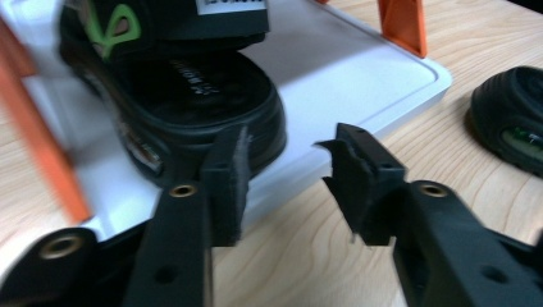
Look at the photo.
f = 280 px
1. Need depth of the teal-strapped sandal located at (512,122) from the camera.
157 millimetres
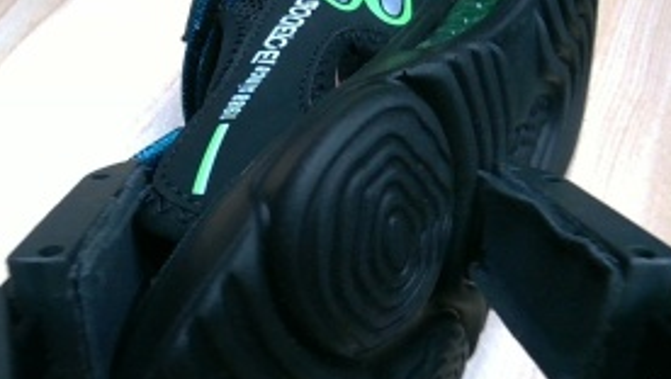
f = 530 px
2. Need depth of the spot at pixel (25,207) from the camera.
137 millimetres
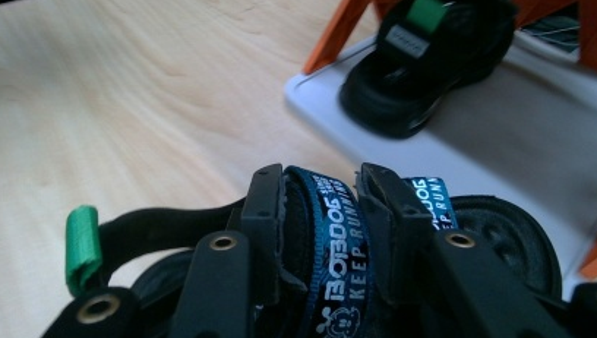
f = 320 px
3. Need depth of the white two-level shelf located at (498,138) from the camera.
251 millimetres
